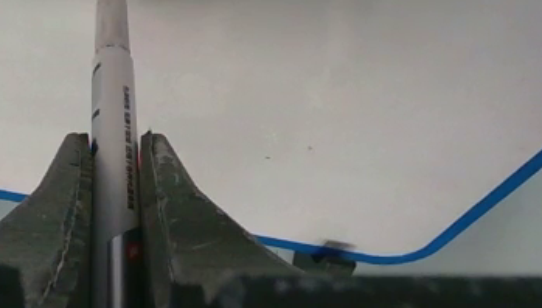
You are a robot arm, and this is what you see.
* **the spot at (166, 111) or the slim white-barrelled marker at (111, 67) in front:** The slim white-barrelled marker at (111, 67)
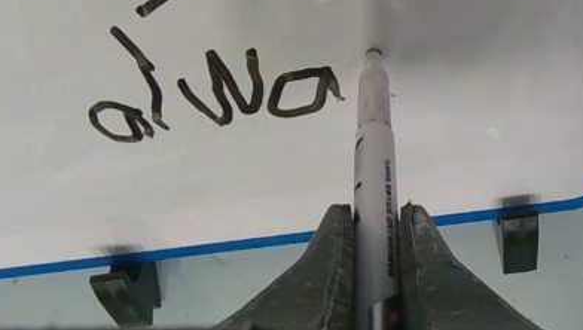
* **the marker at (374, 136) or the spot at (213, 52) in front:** The marker at (374, 136)
